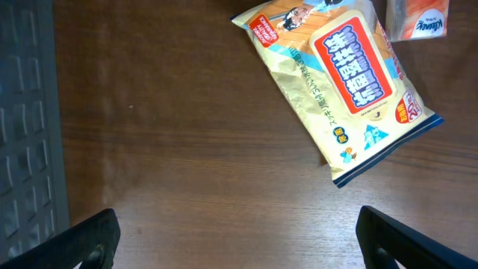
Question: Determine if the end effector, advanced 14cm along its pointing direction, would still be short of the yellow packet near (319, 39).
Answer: Yes

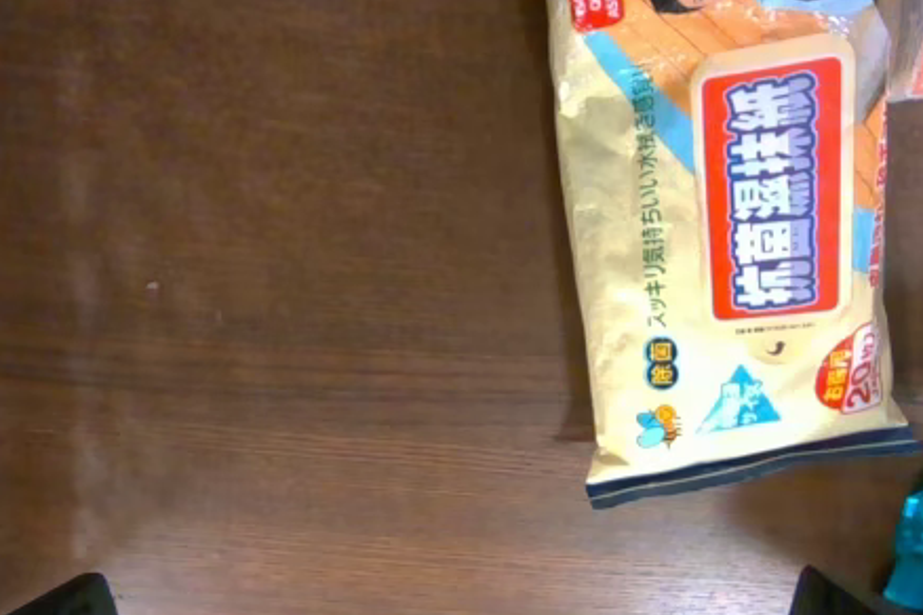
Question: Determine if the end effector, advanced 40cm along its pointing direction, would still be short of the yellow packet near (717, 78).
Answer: No

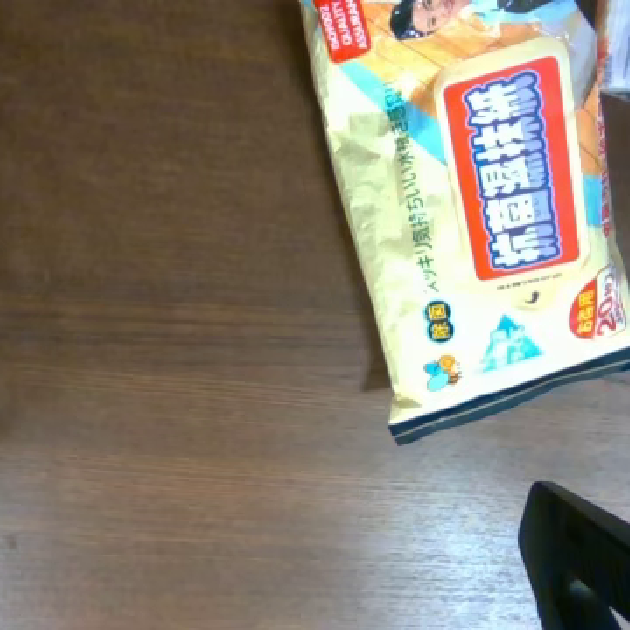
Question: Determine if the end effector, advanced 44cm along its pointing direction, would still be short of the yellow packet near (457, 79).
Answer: No

